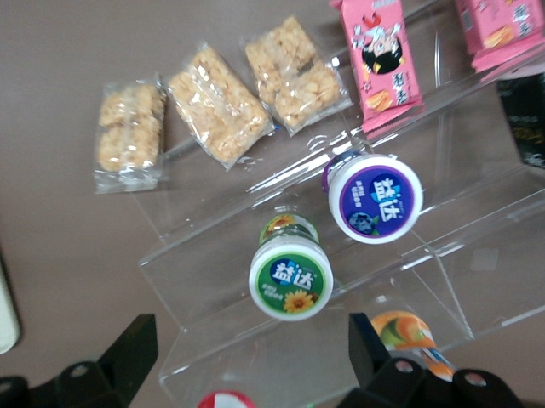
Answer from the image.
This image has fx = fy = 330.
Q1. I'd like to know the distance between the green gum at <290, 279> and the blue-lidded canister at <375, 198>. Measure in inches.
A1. 2.9 in

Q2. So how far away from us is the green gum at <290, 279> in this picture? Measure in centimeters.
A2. 21.2 cm

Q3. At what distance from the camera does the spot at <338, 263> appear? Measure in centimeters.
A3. 37.9 cm

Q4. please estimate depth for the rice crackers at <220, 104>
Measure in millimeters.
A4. 320 mm

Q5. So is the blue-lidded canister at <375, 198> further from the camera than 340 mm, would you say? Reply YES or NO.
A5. NO

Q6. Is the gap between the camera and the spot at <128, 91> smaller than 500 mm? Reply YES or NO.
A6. YES

